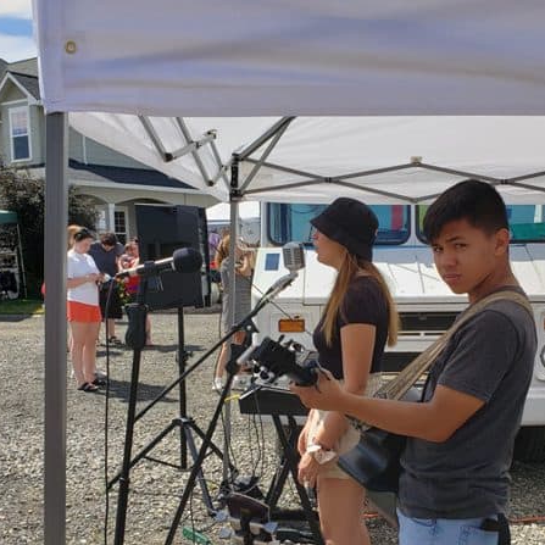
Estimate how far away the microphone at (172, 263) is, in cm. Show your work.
Edges: (121, 269), (202, 263)
True size across the line of sight ≈ 28.3 cm
Apparent size = sqrt((202 - 121)^2 + (269 - 263)^2) = 81 px
Focal length ≈ 740 px
Depth = focal length * true size / apparent size = 740 * 28.3 / 81 = 258.5 cm
